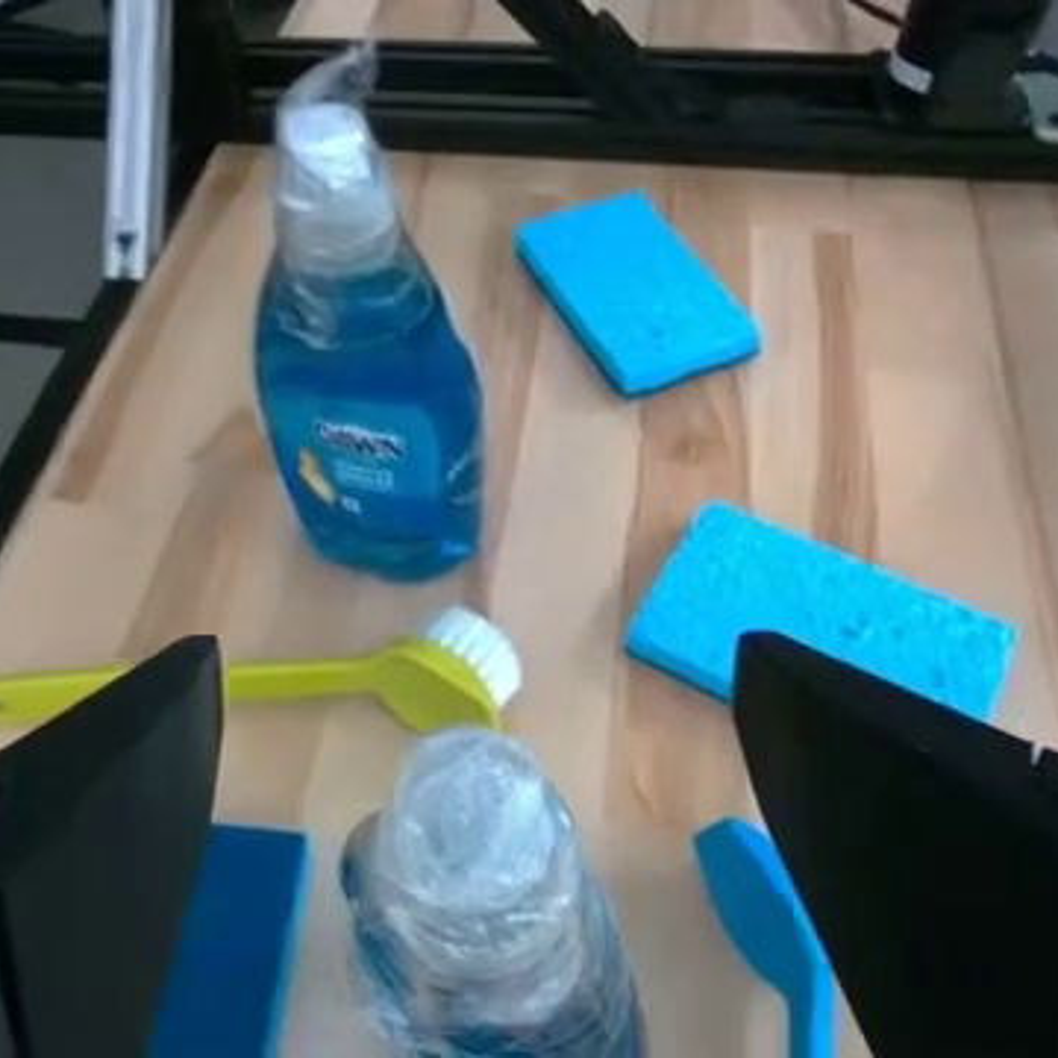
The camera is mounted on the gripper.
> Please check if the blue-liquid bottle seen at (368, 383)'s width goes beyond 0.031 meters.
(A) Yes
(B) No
(A)
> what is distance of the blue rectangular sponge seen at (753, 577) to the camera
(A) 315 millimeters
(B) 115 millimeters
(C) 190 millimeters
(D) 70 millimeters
(A)
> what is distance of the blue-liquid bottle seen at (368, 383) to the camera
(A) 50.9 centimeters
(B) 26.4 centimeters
(B)
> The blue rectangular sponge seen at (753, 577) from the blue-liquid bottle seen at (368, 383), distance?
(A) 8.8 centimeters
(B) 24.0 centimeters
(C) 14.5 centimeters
(C)
